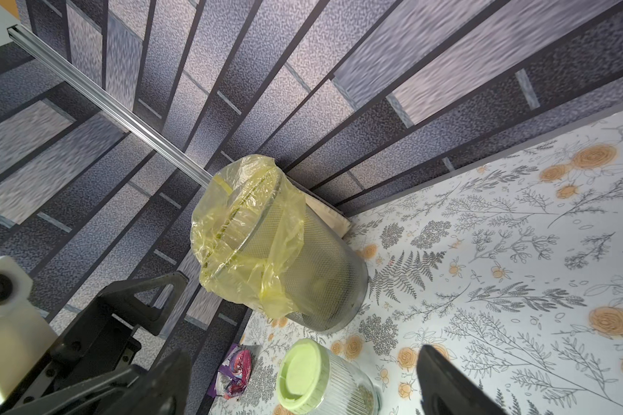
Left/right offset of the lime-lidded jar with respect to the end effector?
1.1 in to the right.

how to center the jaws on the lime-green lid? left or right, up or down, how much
0.1 in to the right; 8.7 in down.

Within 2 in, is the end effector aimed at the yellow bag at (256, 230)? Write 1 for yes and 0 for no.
0

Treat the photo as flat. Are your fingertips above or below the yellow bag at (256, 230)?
Below.

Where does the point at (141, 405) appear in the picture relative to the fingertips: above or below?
Below.

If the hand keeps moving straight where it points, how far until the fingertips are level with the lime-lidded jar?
4.5 in.

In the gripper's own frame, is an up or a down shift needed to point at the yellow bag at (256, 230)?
Down.

